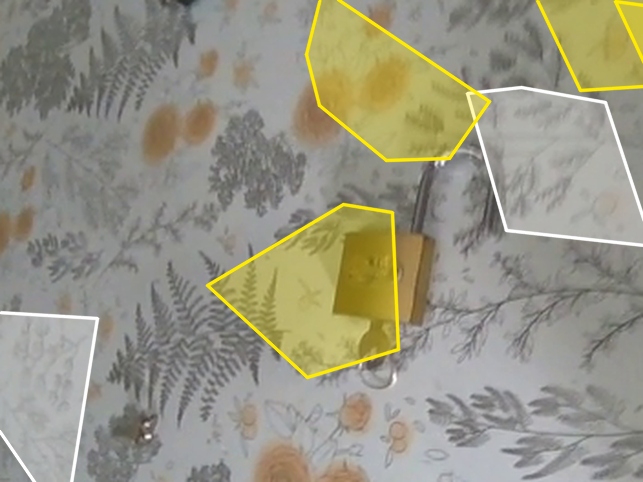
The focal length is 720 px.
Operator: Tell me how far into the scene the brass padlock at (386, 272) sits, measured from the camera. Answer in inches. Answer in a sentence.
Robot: It's roughly 12.3 inches from the lens.
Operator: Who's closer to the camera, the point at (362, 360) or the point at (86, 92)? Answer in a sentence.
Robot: Pretty sure it's the point at (362, 360).
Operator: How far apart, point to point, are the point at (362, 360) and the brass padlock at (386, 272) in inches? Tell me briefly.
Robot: Roughly 1.8 inches.
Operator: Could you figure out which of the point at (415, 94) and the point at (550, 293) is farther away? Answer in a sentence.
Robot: The point at (415, 94) is further.
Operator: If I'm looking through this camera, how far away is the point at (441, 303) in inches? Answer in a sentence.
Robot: I'd say 12.1 inches.
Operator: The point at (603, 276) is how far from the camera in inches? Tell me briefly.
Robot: Roughly 10.2 inches.
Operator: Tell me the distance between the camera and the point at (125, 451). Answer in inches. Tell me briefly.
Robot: 17.4 inches or so.
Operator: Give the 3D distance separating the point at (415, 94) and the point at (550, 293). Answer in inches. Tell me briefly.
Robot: Around 4.9 inches, point to point.
